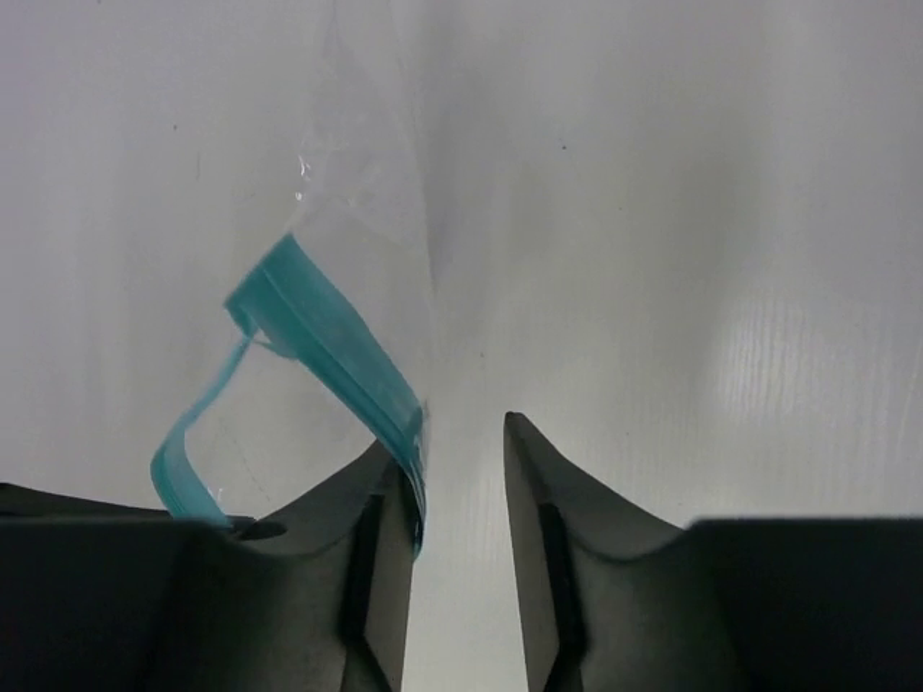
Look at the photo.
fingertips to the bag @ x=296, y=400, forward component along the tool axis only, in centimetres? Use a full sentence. The along-axis distance from the fingertips to the bag @ x=296, y=400 works out to 11.3 centimetres.
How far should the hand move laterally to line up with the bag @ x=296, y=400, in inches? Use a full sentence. Measured sideways from the fingers, the position of the bag @ x=296, y=400 is 3.9 inches to the left.
